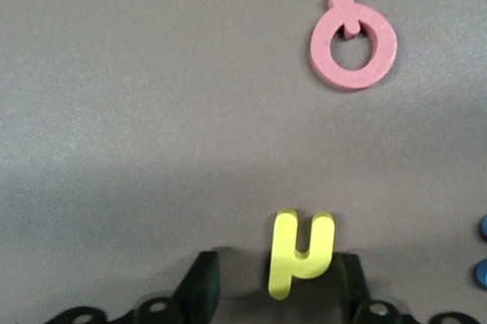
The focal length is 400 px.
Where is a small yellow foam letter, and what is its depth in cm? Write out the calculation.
Pixel: (290, 263)
Edge pixels: (272, 253), (331, 258)
Size in the image = √((331 − 272)² + (258 − 253)²) = 59 px
Physical size ≈ 2.3 cm
Depth = focal length × physical size ÷ size in the image = 400 × 2.3 ÷ 59 = 15.6 cm
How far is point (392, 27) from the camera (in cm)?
15.7
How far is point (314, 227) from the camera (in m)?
0.151
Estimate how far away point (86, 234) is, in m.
0.158
